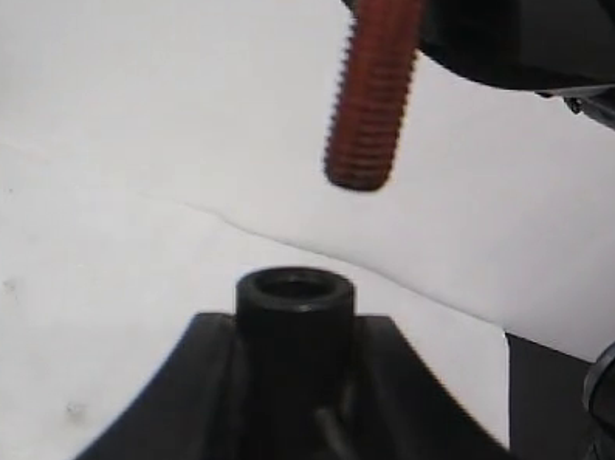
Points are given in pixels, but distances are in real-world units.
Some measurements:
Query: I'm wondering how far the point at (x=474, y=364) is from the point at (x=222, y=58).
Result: 344 millimeters
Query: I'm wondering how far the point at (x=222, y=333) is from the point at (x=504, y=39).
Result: 81 millimeters
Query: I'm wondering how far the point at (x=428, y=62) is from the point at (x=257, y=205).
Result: 216 millimeters
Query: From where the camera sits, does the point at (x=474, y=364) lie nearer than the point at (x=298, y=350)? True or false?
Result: false
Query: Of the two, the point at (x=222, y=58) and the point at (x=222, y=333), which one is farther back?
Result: the point at (x=222, y=58)
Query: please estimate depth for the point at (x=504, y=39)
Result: 147 millimeters
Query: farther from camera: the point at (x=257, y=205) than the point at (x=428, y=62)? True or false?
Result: true
